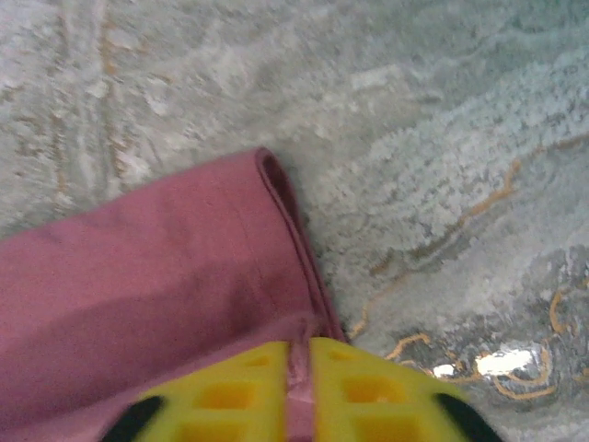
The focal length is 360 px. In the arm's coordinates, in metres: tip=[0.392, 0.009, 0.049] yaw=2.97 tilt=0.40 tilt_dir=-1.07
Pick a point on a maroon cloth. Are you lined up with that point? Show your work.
Maroon cloth: at (127, 295)
Spot straight below the gripper: (319, 317)
Gap right in the image ≈ -0.074 m
Gap up in the image ≈ 0.003 m
Image right, in the arm's axes = (cos(yaw), sin(yaw)) = (cos(2.97), sin(2.97)) = (-0.985, 0.171)
Image up, in the arm's axes = (-sin(yaw), cos(yaw)) = (-0.171, -0.985)
Move = gap right × image right + gap up × image up = -0.074 × (-0.985, 0.171) + 0.003 × (-0.171, -0.985) = (0.072, -0.016) m
Goal = tip + move = (0.392, 0.009) + (0.072, -0.016) = (0.464, -0.007) m
Distance to move = √(0.072² + (-0.016)²) = 0.074 m
Lined up (within 0.02 m)? 0.074 ≥ 0.02, so no
